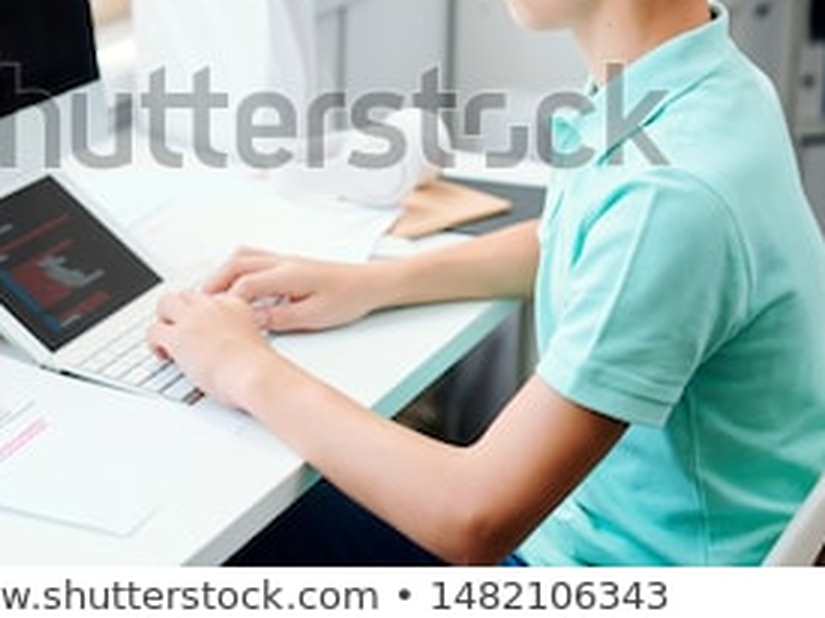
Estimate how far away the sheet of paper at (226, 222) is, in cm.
178.2
